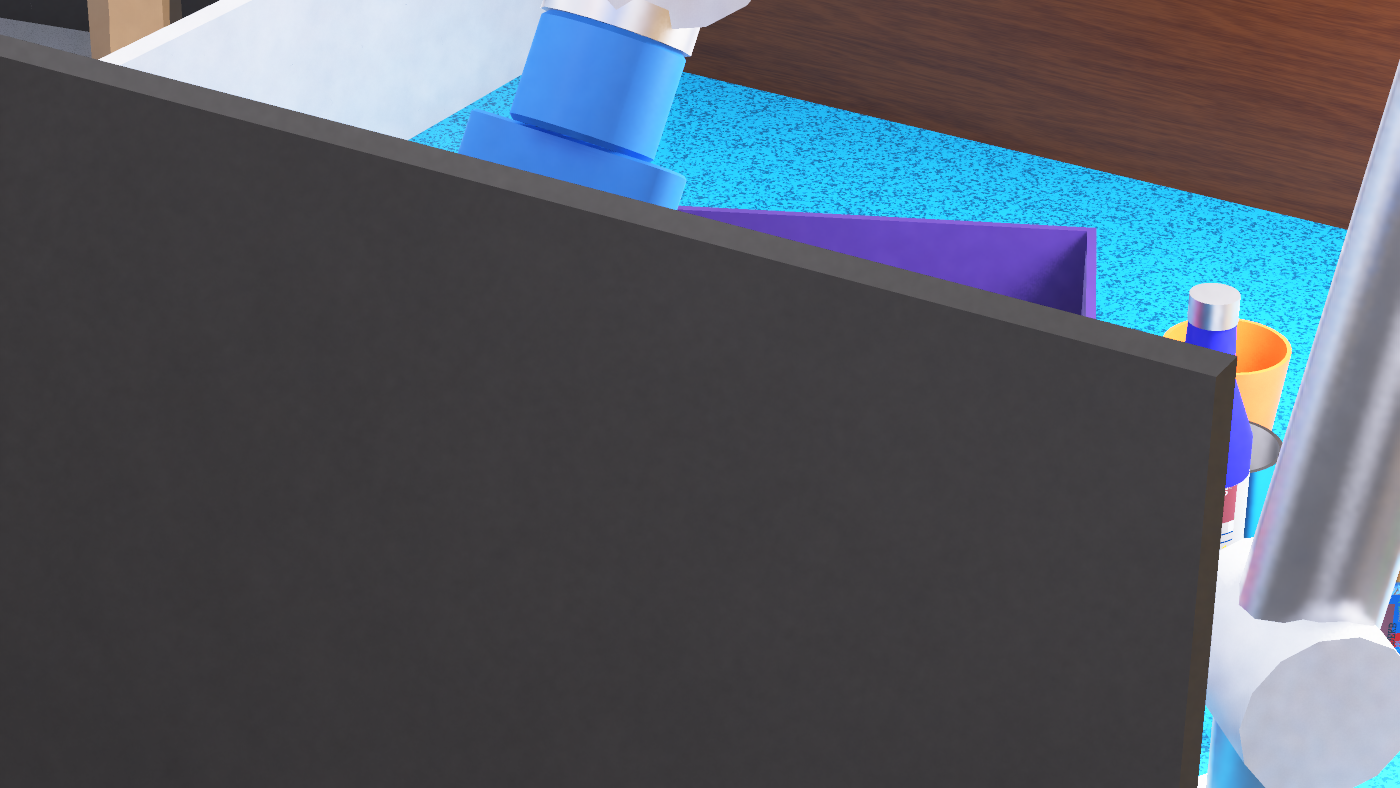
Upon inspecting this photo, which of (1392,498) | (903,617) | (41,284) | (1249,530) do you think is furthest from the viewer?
(1249,530)

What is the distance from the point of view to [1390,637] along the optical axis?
2001mm

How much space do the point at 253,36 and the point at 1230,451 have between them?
0.90 m

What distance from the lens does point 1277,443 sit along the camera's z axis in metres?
2.13

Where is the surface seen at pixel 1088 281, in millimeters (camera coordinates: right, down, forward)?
(272, -79, 2380)

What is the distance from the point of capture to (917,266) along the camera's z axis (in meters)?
2.48

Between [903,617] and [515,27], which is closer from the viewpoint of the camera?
[903,617]

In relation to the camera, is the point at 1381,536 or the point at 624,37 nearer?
the point at 624,37

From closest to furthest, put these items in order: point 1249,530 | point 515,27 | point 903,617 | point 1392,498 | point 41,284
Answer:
point 903,617 → point 41,284 → point 1392,498 → point 1249,530 → point 515,27

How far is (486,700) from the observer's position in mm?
1512

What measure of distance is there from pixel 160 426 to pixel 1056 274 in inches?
41.54

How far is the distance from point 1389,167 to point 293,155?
56.2 cm

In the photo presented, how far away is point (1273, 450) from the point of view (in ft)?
7.03

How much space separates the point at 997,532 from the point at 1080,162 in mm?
1448

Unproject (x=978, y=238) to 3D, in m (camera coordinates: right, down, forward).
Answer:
(0.202, -0.113, 2.466)

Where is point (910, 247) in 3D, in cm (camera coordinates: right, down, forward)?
(15.3, -10.7, 247.5)

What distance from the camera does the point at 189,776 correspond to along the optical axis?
163.9cm

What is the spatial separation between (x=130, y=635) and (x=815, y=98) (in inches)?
52.59

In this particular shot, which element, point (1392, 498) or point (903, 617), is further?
point (1392, 498)

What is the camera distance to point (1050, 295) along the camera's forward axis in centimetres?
248.1

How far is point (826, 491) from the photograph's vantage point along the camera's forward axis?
136.3 cm

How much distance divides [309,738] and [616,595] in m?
0.21

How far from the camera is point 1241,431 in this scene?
2029mm
